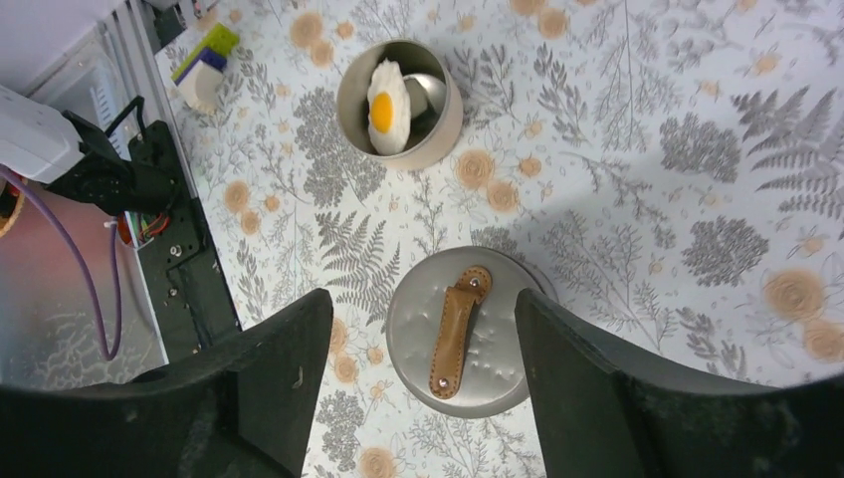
Input: Considering only the image's vertical axis, to reach the lid, which way does the toy fried egg need to move?
Output: down
Input: Is the lid located left or right of the gripper in the camera view?
Output: right
Input: To get the toy fried egg over to the lid, would it have to move closer to the camera or farther from the camera?
Output: closer
Input: Is the toy fried egg positioned left of the gripper? (Y/N)
Output: Y.
